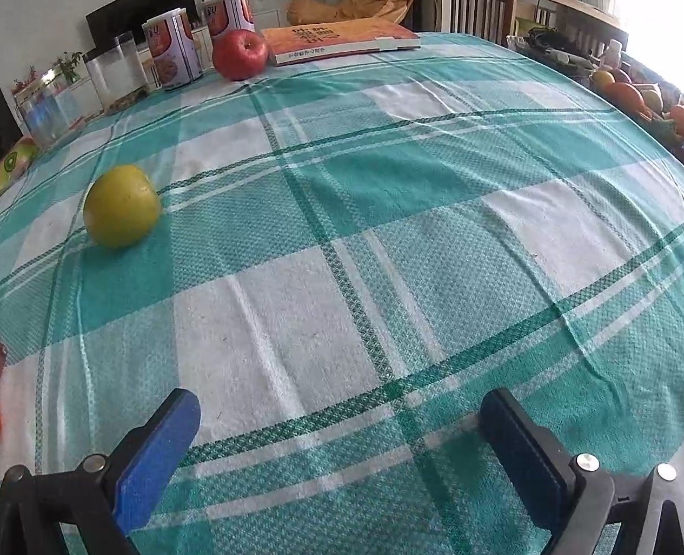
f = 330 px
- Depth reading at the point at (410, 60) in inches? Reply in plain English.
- About 13.6 inches.
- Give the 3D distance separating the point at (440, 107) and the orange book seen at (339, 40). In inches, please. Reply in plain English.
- Around 8.5 inches.
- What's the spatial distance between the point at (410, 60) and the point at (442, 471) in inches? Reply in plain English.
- About 16.6 inches, straight-line.
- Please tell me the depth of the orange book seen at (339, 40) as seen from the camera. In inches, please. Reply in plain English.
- 14.0 inches, roughly.
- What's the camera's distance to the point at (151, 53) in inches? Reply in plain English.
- Around 12.9 inches.
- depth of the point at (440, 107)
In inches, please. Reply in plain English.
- Close to 9.8 inches.
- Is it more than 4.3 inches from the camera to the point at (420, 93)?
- yes
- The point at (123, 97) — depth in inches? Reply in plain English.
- Estimated at 14.0 inches.
